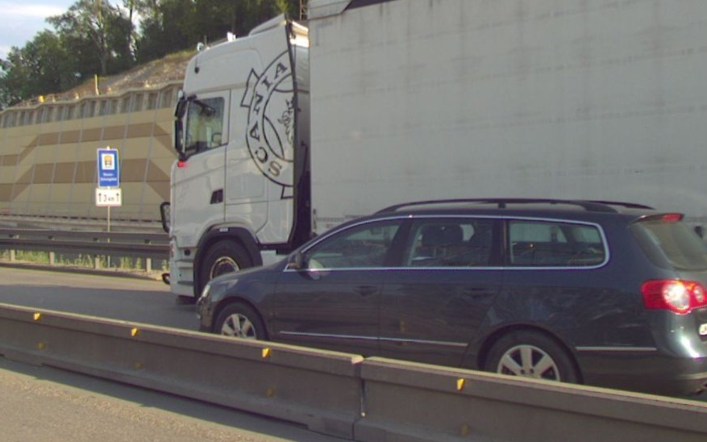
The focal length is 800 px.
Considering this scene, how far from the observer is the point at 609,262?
521cm

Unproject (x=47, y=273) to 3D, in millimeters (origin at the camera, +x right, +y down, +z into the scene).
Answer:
(-7276, 1211, 18581)

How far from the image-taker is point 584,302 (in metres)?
5.23

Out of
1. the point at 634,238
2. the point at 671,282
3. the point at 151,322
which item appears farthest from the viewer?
the point at 151,322

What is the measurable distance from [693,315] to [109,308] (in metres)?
8.92

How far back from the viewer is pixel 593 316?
5149mm

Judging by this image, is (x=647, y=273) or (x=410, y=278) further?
(x=410, y=278)

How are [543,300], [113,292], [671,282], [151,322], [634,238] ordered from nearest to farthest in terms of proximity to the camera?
[671,282], [543,300], [634,238], [151,322], [113,292]

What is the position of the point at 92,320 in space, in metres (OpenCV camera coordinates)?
(-3.44, 1.28, 10.37)

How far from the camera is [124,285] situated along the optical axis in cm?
1571

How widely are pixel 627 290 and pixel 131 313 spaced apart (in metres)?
7.80

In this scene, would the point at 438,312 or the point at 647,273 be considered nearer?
the point at 647,273

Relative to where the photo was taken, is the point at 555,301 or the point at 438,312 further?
the point at 438,312

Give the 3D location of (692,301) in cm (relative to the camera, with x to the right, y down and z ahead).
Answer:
(198, 45, 494)

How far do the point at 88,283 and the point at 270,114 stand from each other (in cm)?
744

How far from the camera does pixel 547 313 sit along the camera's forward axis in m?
5.34

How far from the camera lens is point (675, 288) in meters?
5.01

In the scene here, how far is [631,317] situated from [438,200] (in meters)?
1.67

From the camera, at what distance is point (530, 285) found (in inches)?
215

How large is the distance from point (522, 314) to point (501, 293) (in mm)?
216

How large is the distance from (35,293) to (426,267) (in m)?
9.99

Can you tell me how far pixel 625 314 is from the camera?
5.11m

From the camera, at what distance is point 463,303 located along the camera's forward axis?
225 inches
